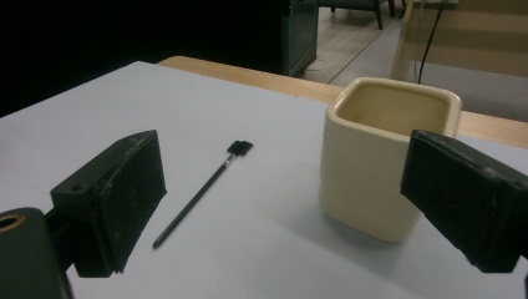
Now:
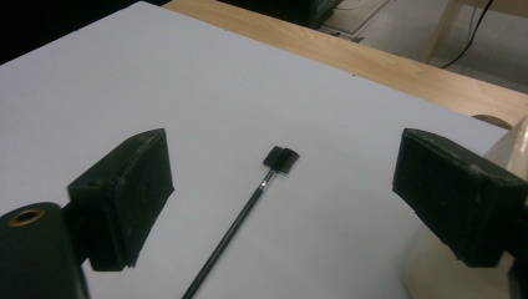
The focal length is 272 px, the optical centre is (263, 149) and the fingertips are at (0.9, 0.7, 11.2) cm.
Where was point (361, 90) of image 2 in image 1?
[300, 104]
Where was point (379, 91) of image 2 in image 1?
[313, 104]
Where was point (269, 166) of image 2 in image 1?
[231, 152]
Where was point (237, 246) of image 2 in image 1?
[205, 199]
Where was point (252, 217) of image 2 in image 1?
[218, 182]
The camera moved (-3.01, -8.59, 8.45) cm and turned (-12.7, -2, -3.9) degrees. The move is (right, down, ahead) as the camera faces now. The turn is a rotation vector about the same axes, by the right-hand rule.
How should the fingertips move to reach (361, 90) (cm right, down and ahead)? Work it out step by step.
Match in image 1: (300, 104)
Lens distortion: small
Without the rotation = (300, 104) rotated by (12.7, 2, 3.9) degrees = (318, 41)
Shift in y = 41 − 90 = -49 px
Pixels from centre = 41 − 149 = -108 px
Depth = (focal length × move down − pixels from centre × move ahead) / shift = (272 × (-8.59) − (-108) × 8.45) / (-49) = (-2336.48 − (-912.6)) / (-49) = -1423.88 / (-49) = 29.1 cm
Right of the camera = (x − centre x) × depth / focal length = (361 − 263) × 29.1 / 272 = 10.5 cm
Down from the camera = (y − centre y) × depth / focal length = (90 − 149) × 29.1 / 272 = -6.3 cm
Offset = (right, down, depth) − fingertips = (10.5, -6.3, 29.1) − (0.9, 0.7, 11.2) = (9.6, -7.0, 17.9) cm
Between the fingers? no
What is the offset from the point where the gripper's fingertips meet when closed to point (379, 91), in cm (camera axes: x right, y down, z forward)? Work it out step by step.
Match in image 1: (313, 104)
Lens distortion: small
Without the rotation = (313, 104) rotated by (12.7, 2, 3.9) degrees = (332, 42)
Shift in y = 42 − 91 = -49 px
Pixels from centre = 42 − 149 = -107 px
Depth = (focal length × move down − pixels from centre × move ahead) / shift = (272 × (-8.59) − (-107) × 8.45) / (-49) = (-2336.48 − (-904.15)) / (-49) = -1432.33 / (-49) = 29.2 cm
Right of the camera = (x − centre x) × depth / focal length = (379 − 263) × 29.2 / 272 = 12.5 cm
Down from the camera = (y − centre y) × depth / focal length = (91 − 149) × 29.2 / 272 = -6.2 cm
Offset = (right, down, depth) − fingertips = (12.5, -6.2, 29.2) − (0.9, 0.7, 11.2) = (11.6, -6.9, 18.0) cm
Between the fingers? no
